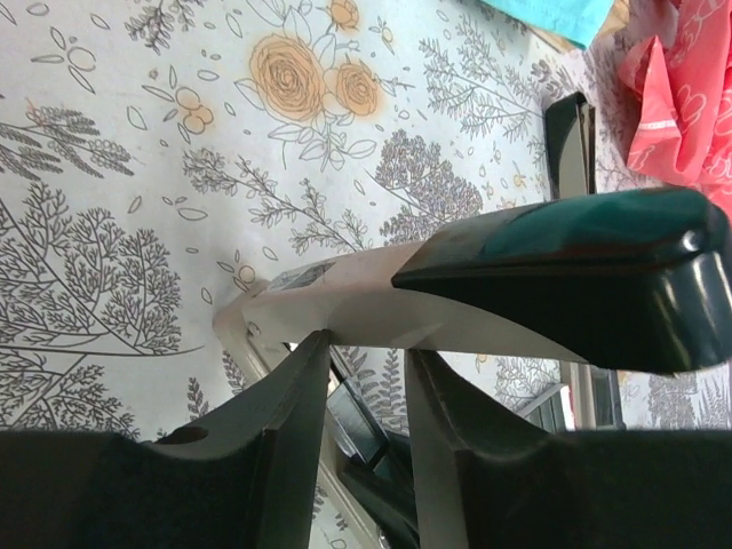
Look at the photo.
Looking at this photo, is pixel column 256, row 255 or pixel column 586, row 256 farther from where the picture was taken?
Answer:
Pixel column 256, row 255.
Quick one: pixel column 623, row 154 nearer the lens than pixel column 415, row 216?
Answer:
No.
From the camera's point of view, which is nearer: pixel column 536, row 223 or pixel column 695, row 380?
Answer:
Pixel column 536, row 223.
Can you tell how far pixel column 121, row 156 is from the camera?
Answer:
17.4 cm.
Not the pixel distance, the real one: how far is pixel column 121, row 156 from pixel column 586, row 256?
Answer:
16.1 cm.
